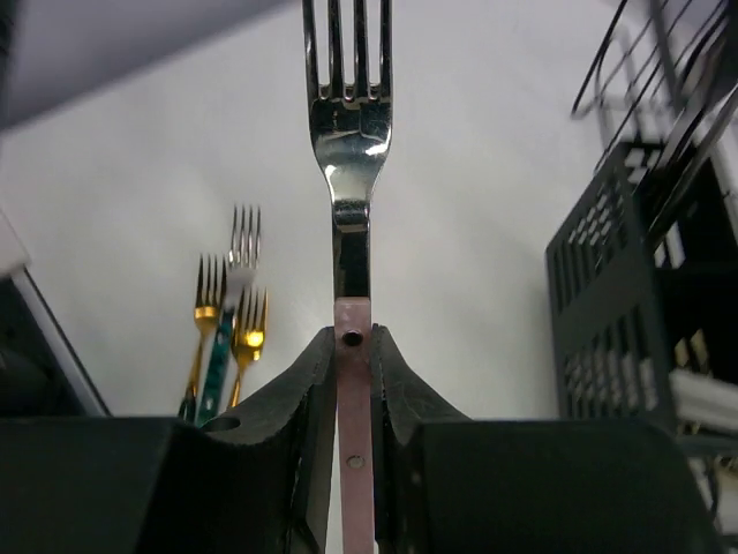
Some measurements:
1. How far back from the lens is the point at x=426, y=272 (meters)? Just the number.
0.386
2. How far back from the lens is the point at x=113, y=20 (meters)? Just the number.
0.439
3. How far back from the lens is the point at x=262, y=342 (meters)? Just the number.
0.347
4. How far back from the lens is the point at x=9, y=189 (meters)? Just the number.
0.401
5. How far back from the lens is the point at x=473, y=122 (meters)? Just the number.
0.470
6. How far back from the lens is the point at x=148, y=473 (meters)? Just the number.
0.032
